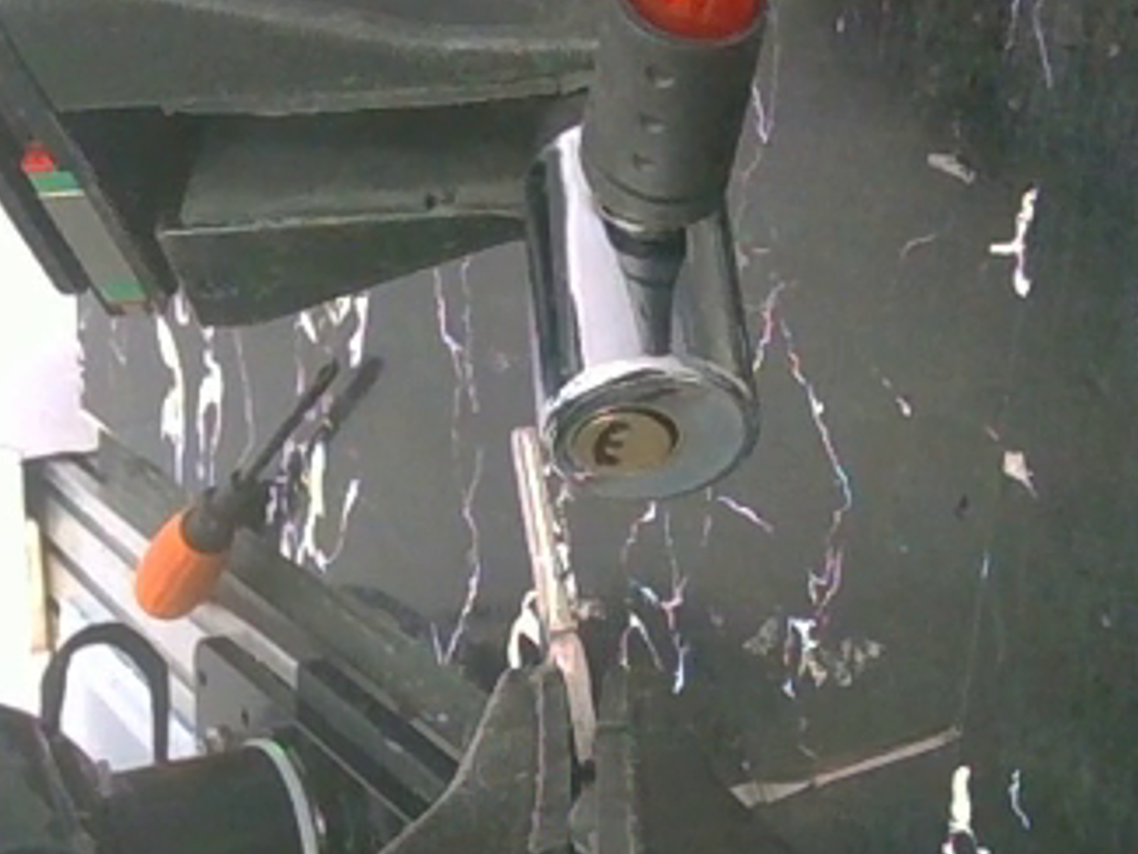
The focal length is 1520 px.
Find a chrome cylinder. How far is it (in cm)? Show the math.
Location: (639, 309)
Opposite edges: (536, 321), (745, 305)
Apparent size = sqrt((745 - 536)^2 + (321 - 305)^2) = 210 px
Actual size ≈ 2.3 cm
Depth = focal length * actual size / apparent size = 1520 * 2.3 / 210 = 16.6 cm
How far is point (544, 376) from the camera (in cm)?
17.0
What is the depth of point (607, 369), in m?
0.162
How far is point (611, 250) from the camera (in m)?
0.169
